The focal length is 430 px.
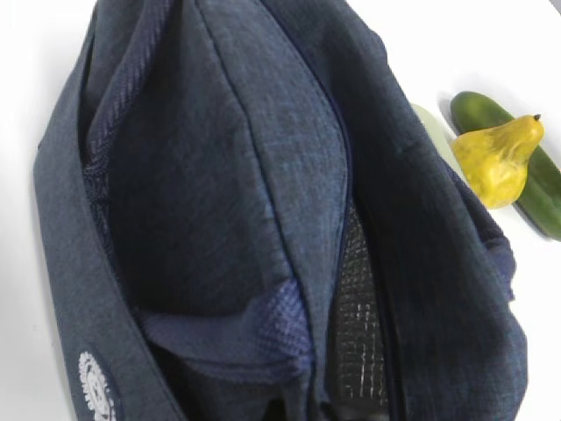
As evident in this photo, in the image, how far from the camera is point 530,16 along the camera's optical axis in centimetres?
64.1

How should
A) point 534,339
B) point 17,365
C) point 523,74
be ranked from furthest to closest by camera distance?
1. point 523,74
2. point 534,339
3. point 17,365

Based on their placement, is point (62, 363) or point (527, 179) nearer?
point (62, 363)

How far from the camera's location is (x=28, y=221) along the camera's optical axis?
275 mm

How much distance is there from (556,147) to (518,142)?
0.681 ft

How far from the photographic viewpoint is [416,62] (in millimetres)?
488

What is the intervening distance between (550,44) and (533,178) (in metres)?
0.330

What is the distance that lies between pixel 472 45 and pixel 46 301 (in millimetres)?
539

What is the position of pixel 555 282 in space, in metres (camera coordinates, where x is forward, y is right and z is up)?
(0.423, 0.267, -0.084)

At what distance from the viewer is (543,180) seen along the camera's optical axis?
41.5cm

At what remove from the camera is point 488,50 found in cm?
55.6

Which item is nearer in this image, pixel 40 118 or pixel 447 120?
pixel 40 118

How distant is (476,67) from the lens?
0.528 metres

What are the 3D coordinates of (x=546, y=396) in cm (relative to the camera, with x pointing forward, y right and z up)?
(36.3, 22.3, -16.7)

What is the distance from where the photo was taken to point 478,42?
0.553m

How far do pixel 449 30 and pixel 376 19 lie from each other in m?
0.112

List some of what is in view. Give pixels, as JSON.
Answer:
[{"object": "white round emblem", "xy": [95, 404]}]

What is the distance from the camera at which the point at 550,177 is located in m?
0.418
